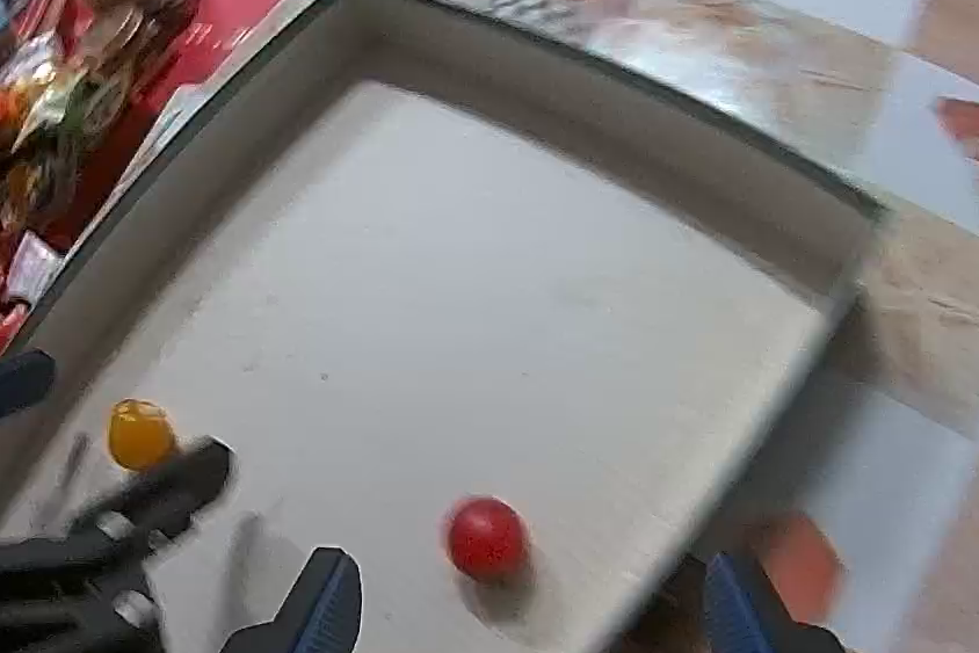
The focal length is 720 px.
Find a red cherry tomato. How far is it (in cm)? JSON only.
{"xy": [486, 541], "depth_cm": 16.4}
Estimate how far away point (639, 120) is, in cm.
19.8
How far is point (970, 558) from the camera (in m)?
0.155
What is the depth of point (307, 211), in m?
0.231
